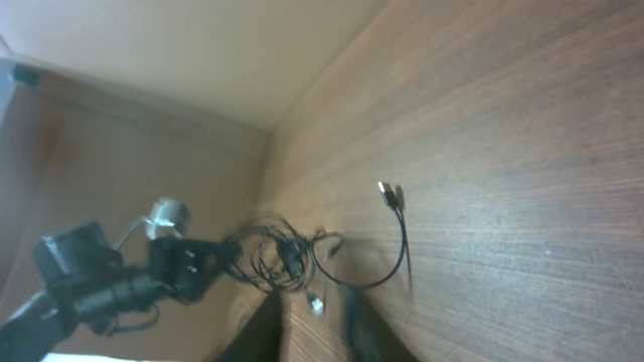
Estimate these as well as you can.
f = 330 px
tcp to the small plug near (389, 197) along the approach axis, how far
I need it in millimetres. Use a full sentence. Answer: Projected onto the approach axis, the distance from the fingertips to the small plug near (389, 197) comes to 273 mm.
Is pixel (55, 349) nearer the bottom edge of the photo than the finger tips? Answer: Yes.
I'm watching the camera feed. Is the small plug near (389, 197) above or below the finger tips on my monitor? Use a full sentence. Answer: In the picture, the small plug near (389, 197) is above the finger tips.
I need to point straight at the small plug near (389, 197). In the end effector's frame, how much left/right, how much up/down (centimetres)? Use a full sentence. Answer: The sideways and vertical offset from the gripper's axis to the small plug near (389, 197) is 8.3 cm to the right and 10.9 cm down.
